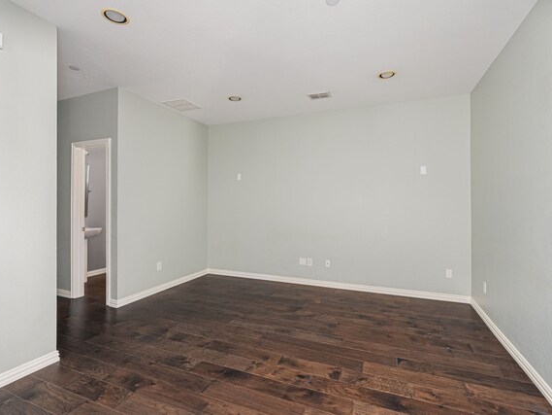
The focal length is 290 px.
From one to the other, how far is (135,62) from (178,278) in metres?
3.04

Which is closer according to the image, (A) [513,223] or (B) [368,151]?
(A) [513,223]

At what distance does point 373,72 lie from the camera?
307cm

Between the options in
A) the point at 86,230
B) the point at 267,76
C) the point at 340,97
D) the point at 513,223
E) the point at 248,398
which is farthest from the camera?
the point at 86,230

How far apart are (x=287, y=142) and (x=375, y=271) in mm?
2377

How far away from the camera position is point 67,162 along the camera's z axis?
12.7 feet

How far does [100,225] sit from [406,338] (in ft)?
17.9

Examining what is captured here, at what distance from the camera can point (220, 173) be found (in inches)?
204

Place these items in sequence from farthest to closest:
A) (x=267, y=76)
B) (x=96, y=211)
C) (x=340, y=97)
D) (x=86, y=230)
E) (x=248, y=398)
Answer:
(x=96, y=211), (x=86, y=230), (x=340, y=97), (x=267, y=76), (x=248, y=398)

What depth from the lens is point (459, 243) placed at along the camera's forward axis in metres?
3.71

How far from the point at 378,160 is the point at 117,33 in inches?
131

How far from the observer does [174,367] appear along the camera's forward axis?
223 centimetres

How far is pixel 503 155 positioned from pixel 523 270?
103 centimetres

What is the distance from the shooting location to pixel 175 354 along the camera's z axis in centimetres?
243

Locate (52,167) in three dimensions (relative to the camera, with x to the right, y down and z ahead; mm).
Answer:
(-1764, -315, 2331)

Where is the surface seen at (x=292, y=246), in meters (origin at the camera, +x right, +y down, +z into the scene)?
(0.27, 0.62, 4.64)

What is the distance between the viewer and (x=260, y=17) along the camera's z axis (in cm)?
219

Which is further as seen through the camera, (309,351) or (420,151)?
(420,151)

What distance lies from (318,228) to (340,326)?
1717 mm

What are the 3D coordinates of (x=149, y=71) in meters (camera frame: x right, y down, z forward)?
(-1.33, -1.44, 3.10)

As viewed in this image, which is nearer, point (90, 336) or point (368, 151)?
point (90, 336)

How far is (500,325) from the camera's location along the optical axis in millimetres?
2667

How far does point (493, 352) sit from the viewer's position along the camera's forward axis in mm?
2437
